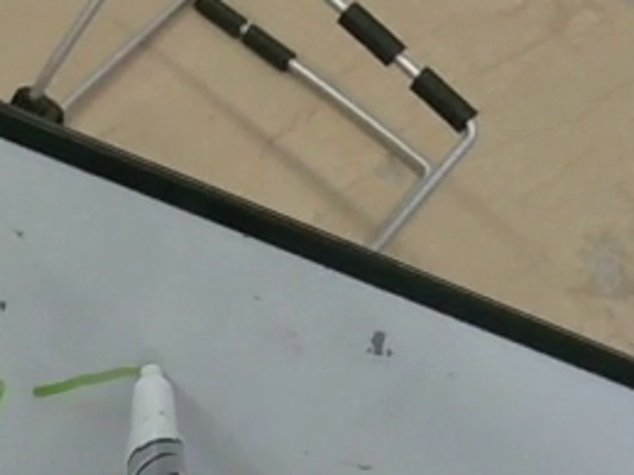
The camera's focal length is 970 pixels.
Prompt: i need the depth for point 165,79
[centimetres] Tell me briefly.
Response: Along the camera's viewing axis, point 165,79 is 46.4 centimetres out.

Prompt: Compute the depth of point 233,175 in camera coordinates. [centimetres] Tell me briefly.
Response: From where the picture was taken, point 233,175 is about 44.8 centimetres away.

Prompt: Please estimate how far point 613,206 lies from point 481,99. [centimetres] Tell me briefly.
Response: Measured point to point, point 613,206 and point 481,99 are 8.2 centimetres apart.

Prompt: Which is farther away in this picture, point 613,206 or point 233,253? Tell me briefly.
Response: Looking at point 613,206 and point 233,253, the one further back is point 613,206.

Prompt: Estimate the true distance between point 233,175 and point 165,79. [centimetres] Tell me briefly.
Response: The vector from point 233,175 to point 165,79 has a length of 5.9 centimetres.

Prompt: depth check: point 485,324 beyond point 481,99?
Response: no

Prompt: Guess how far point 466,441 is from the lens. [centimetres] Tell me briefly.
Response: Seen from the camera, point 466,441 lies at a depth of 18.4 centimetres.

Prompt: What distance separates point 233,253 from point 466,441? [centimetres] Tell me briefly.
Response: The segment joining point 233,253 and point 466,441 has a length of 5.7 centimetres.

